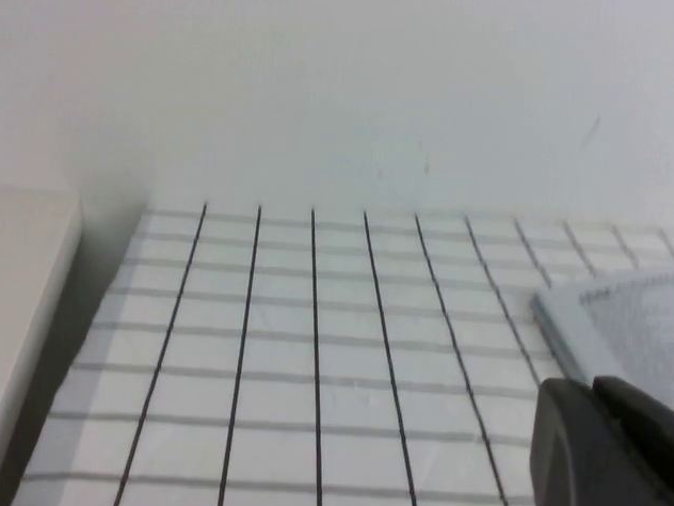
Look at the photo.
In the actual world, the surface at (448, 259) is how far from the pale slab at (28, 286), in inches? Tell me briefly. Estimated: 13.2 inches.
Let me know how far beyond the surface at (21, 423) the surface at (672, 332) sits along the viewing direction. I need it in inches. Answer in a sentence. That's about 3.0 inches.
